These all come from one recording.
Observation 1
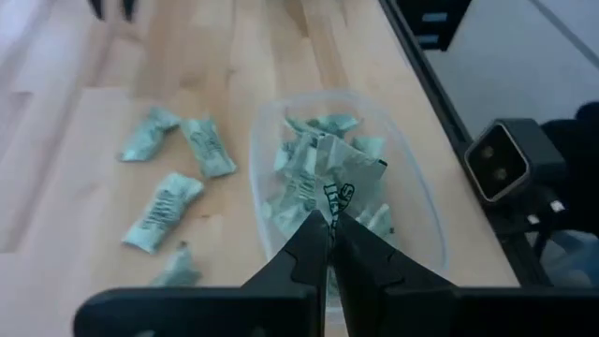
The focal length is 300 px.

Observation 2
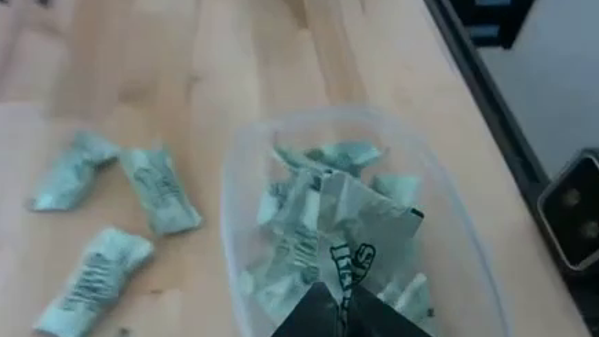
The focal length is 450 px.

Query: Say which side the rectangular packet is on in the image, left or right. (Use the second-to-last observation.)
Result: left
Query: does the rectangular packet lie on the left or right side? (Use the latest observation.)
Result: left
